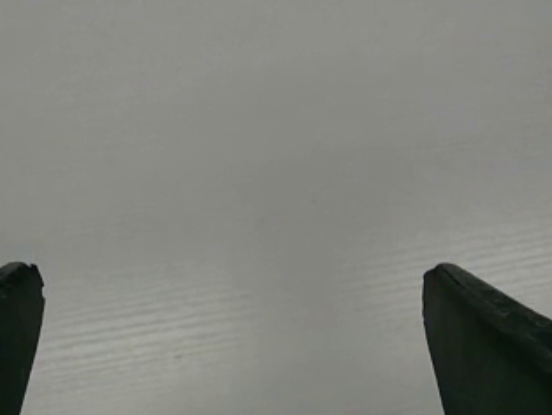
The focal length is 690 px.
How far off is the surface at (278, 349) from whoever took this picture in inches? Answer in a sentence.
Seen from the camera, the surface at (278, 349) lies at a depth of 13.0 inches.
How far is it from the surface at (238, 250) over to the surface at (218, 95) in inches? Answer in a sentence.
The 3D distance between the surface at (238, 250) and the surface at (218, 95) comes to 3.3 inches.
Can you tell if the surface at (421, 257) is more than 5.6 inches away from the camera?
Yes.
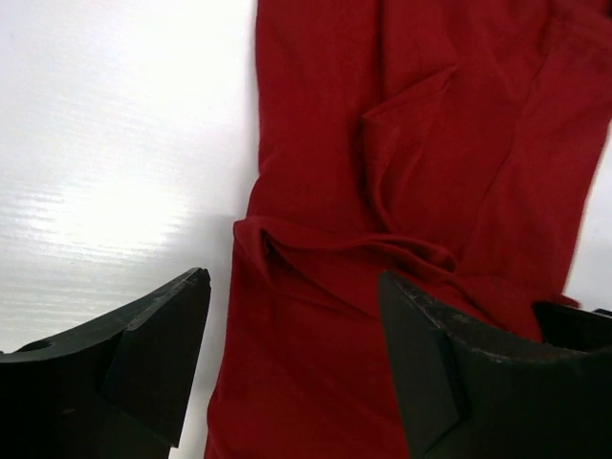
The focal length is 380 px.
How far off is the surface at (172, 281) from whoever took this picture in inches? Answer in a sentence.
Seen from the camera, the surface at (172, 281) lies at a depth of 5.0 inches.
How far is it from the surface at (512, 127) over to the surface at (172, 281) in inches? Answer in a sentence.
The 3D distance between the surface at (512, 127) and the surface at (172, 281) comes to 9.5 inches.
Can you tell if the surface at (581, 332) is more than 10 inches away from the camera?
No.
